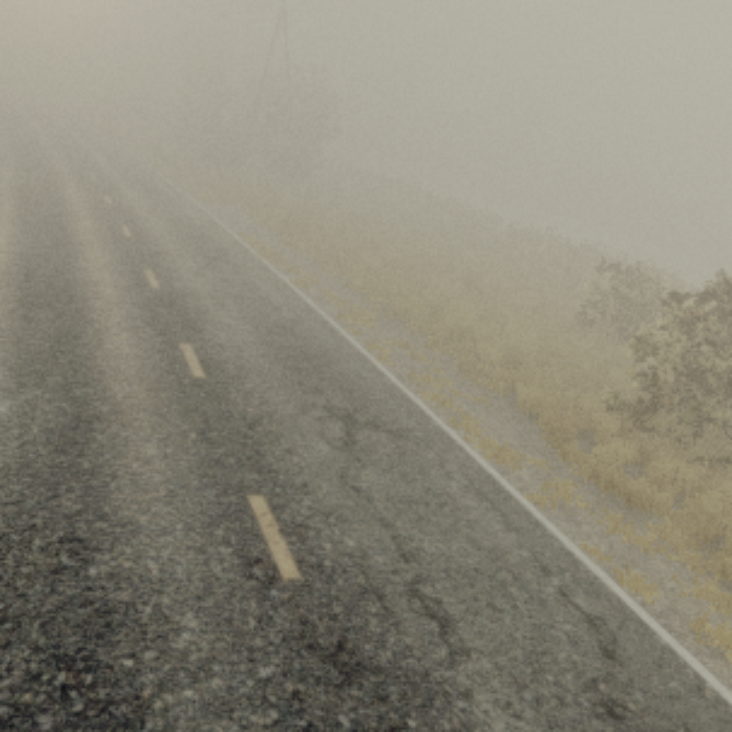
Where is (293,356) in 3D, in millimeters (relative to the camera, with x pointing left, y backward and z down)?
(1252, -13876, -260)

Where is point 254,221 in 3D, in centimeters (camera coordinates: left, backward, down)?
(424, -2943, -569)

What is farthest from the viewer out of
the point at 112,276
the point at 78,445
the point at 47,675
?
the point at 112,276

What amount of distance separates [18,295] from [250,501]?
25.3ft

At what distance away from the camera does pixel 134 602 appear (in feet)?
22.6

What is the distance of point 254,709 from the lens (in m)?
6.07

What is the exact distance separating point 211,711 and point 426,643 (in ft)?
6.46

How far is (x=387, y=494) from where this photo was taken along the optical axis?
9636 mm

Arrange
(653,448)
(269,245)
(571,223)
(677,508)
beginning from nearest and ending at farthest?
(677,508), (653,448), (269,245), (571,223)

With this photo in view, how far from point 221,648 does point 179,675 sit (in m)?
0.41

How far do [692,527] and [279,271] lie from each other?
42.7ft

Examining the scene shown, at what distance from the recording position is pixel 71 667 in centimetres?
613

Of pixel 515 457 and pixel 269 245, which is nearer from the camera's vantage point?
pixel 515 457

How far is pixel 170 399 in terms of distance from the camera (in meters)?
10.9

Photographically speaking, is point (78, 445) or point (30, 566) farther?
point (78, 445)

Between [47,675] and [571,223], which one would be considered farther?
[571,223]

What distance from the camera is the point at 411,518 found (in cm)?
920

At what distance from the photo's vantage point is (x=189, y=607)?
696 cm

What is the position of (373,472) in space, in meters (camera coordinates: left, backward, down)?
(-0.11, -10.11, 1.25)

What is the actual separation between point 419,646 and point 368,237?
24.2 m

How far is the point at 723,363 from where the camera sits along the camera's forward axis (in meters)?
12.9

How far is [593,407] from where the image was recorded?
14.0 metres

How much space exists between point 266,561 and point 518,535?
3194mm
